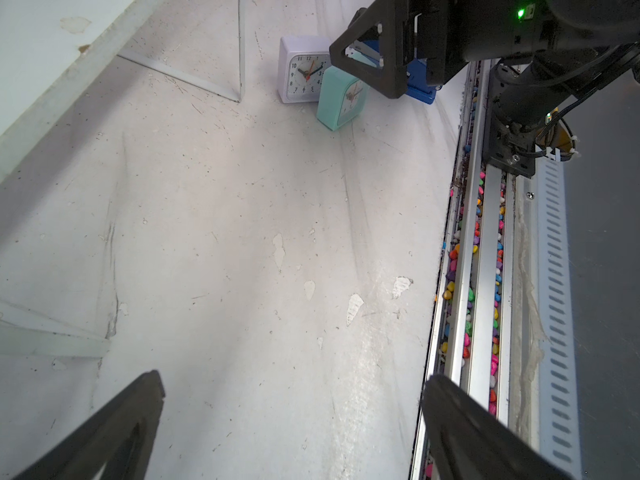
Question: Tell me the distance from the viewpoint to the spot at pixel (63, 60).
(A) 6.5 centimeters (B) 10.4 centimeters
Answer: (B)

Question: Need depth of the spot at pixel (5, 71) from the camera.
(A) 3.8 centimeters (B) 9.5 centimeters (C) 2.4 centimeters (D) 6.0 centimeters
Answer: (B)

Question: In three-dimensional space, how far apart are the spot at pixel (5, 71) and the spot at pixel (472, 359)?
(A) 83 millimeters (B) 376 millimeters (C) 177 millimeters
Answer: (B)

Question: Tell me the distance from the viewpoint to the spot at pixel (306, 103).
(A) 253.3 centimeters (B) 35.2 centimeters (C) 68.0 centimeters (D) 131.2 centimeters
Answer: (B)

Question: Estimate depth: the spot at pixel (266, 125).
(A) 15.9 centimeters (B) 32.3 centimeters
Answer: (B)

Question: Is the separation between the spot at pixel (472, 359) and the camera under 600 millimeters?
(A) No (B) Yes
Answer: (B)

